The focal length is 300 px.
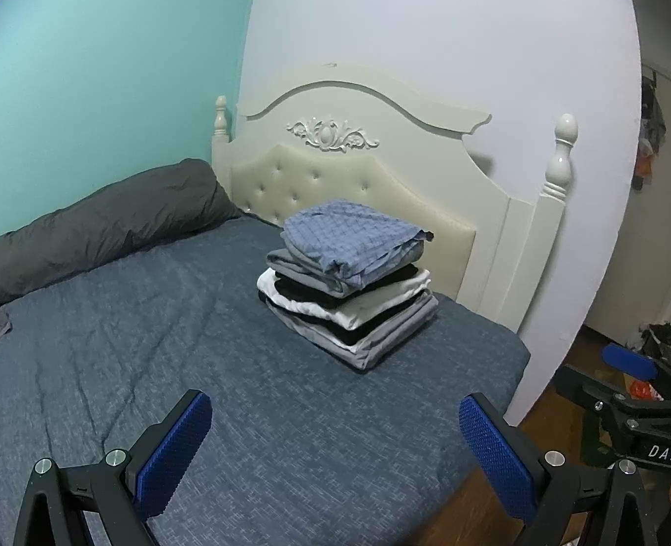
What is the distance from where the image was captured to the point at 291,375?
21.48 inches

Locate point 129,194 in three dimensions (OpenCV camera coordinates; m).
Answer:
(-0.756, -0.309, 0.909)

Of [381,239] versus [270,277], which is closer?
[381,239]

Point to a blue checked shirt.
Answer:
(351, 235)

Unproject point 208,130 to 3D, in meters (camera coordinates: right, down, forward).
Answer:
(-0.607, -0.699, 1.264)

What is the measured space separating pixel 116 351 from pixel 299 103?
92.8cm

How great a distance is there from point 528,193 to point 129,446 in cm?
101.9

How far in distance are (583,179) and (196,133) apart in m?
1.50

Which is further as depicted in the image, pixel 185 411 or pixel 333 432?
pixel 333 432

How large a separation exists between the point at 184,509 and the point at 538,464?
0.43 metres

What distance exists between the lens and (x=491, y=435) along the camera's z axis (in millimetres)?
82

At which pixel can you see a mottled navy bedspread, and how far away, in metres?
(137, 361), 0.512 metres

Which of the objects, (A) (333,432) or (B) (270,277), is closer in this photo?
(A) (333,432)

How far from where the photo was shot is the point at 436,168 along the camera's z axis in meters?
0.72

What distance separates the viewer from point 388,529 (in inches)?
11.17

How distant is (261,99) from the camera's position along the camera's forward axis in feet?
3.36

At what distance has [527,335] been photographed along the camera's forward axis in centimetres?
74.6

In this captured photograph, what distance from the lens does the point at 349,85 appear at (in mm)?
795

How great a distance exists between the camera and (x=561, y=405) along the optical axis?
1065 millimetres
